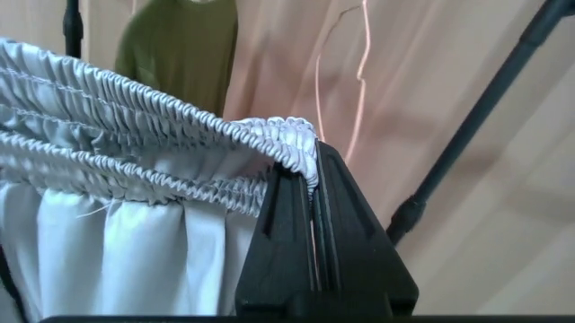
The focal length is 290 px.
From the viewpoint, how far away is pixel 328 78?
0.588 m

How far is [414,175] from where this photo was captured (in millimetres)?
627

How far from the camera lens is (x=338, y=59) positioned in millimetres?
567

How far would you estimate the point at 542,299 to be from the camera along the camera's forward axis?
0.694 metres

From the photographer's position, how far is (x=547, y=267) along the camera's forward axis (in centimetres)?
64.5

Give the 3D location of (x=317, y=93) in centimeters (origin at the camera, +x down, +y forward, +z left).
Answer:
(-14.5, 60.8, -6.5)

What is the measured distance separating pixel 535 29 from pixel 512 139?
0.332m

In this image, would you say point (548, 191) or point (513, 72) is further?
point (548, 191)

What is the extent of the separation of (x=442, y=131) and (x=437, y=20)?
20.5 cm

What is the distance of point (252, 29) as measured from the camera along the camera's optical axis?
0.595m

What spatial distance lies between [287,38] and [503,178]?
517 millimetres

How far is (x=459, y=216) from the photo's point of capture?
2.105 ft

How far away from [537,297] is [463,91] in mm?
562

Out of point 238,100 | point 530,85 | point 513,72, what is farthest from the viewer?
point 238,100

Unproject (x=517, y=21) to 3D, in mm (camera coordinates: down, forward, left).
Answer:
(-226, 457, -368)

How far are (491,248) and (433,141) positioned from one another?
30.2cm

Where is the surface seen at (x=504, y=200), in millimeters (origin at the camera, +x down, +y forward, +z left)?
(77, 599, -453)

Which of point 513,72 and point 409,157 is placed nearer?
point 513,72

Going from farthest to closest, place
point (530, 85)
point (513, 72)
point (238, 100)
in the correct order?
1. point (238, 100)
2. point (530, 85)
3. point (513, 72)

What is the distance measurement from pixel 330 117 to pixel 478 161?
1.016 feet

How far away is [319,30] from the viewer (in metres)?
0.554

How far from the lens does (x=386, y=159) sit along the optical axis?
0.630 meters
